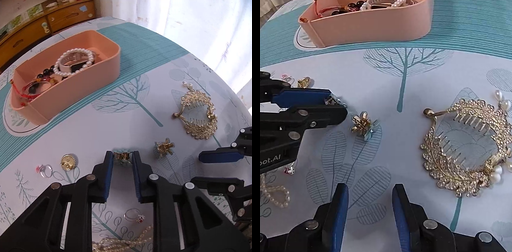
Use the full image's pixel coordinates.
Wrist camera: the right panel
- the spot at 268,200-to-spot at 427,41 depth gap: 4.6 cm
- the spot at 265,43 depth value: 33.1 cm
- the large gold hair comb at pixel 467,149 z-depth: 13.1 cm
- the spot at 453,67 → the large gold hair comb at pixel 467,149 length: 8.5 cm
